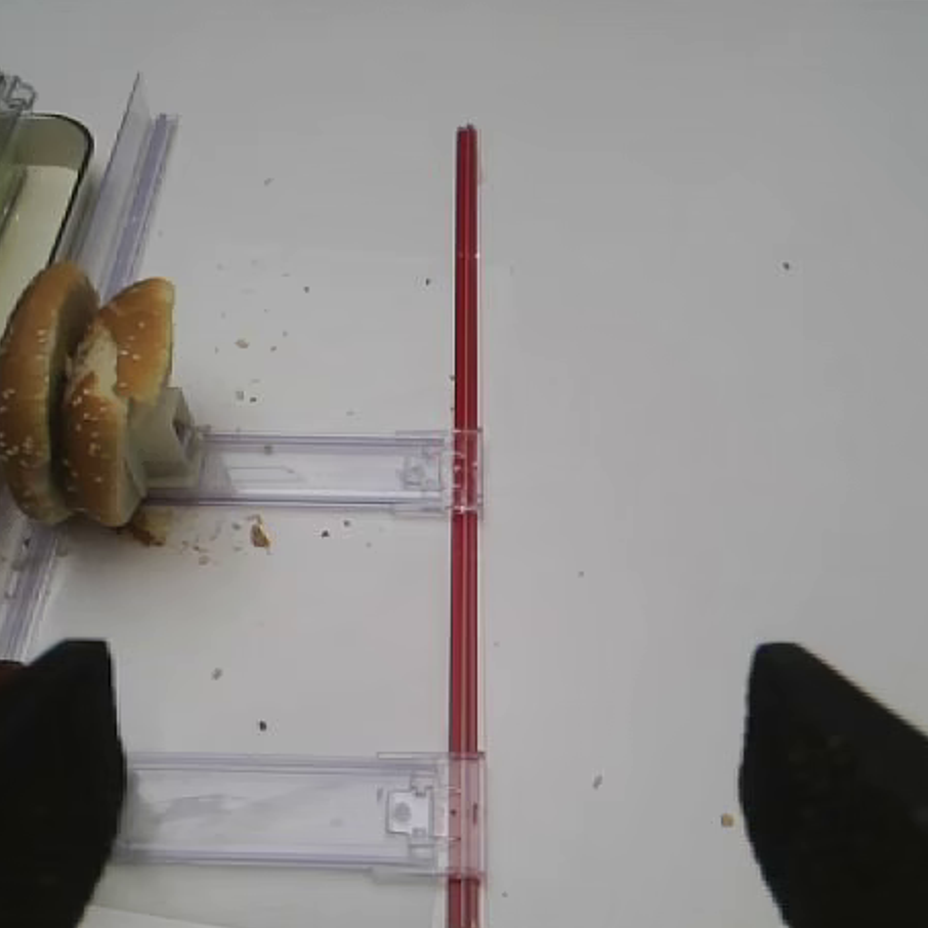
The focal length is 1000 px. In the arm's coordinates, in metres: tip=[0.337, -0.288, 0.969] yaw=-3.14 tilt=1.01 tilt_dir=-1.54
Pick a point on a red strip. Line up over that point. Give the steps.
Red strip: at (461, 892)
Spot straight below the gripper: below the picture
Error right in the picture ≈ 0.001 m
Error up in the picture ≈ 0.029 m
Picture right, in the arm's axes = (cos(yaw), sin(yaw)) = (cos(-3.14), sin(-3.14)) = (-1.000, -0.002)
Picture up, in the arm's axes = (-sin(yaw), cos(yaw)) = (0.002, -1.000)
Move = error right · picture right + error up · picture up = 0.001 · (-1.000, -0.002) + 0.029 · (0.002, -1.000) = (-0.001, -0.029) m
New position = tip + move = (0.337, -0.288) + (-0.001, -0.029) = (0.336, -0.317) m
Length of the move = √((-0.001)² + (-0.029)²) = 0.029 m
Already lined up (within 0.02 m)? 0.029 ≥ 0.02, so no
